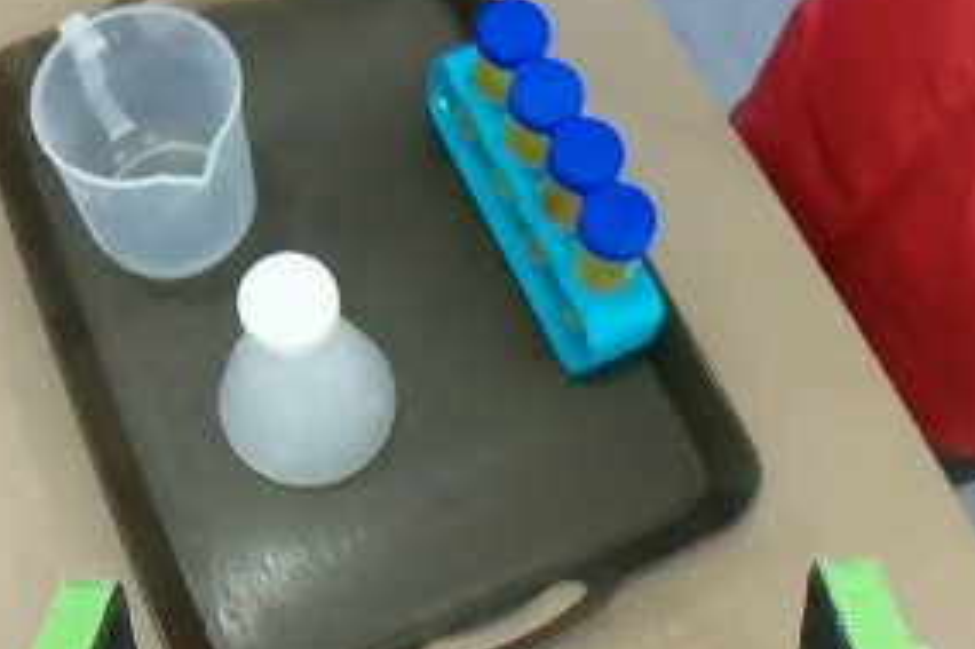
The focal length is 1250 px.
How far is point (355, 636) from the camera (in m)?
0.556
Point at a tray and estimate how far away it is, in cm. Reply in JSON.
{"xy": [530, 482], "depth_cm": 59.0}
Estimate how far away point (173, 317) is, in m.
0.616
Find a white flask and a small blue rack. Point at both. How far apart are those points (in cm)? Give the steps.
White flask: pixel (307, 386), depth ≈ 51.3 cm
Small blue rack: pixel (599, 327), depth ≈ 57.0 cm
Gap in the image plane ≈ 12.9 cm
Depth gap = 57.0 − 51.3 = 5.7 cm
Straight-line distance = √(gap in the image plane² + depth gap²) = √(12.9² + 5.7²) = 14.1 cm
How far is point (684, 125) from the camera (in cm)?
68.2
